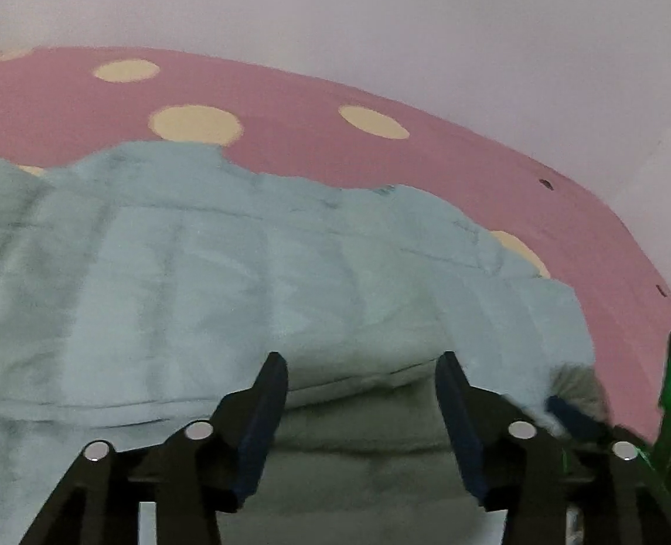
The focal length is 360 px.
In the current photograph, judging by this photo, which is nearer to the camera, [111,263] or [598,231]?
[111,263]

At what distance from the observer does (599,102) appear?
0.609 m

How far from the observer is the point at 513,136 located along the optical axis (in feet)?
2.254

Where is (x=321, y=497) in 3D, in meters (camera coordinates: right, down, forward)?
(-0.009, 0.108, 0.151)

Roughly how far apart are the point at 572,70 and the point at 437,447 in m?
0.794

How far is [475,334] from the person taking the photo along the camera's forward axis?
0.269 meters

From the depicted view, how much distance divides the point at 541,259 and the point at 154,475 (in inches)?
18.78

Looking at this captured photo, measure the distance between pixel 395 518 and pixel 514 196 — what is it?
530mm

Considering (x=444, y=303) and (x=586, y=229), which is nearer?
(x=444, y=303)

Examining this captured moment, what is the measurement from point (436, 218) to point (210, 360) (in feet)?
0.882

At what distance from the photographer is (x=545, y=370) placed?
0.877 feet

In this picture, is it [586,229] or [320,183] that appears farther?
[586,229]

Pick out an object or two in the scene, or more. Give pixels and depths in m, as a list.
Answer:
- jacket [222,280]: 0.224 m

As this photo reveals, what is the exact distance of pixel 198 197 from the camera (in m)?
0.266

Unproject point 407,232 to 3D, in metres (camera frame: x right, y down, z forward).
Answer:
(0.067, -0.037, 0.333)

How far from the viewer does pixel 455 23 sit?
519 mm

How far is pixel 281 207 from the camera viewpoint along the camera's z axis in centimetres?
29.5

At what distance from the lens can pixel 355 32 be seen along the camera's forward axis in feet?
1.759
